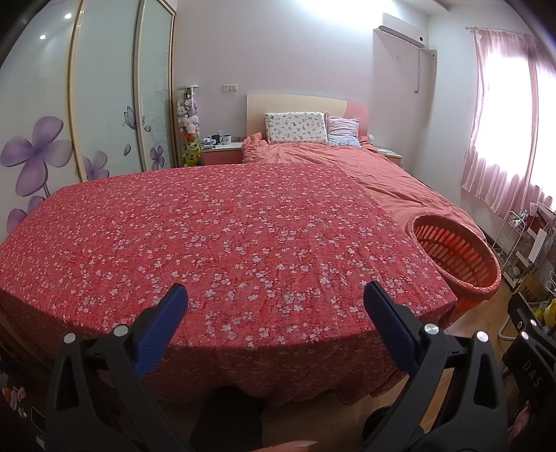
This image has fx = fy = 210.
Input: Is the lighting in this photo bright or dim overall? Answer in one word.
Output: Bright
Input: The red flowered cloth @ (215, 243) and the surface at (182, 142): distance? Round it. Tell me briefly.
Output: Looks like 230 centimetres.
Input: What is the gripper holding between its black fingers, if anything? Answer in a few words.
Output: Nothing, it is empty
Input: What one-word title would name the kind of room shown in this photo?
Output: Bedroom
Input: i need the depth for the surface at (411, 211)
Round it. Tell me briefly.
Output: That's 95 centimetres.
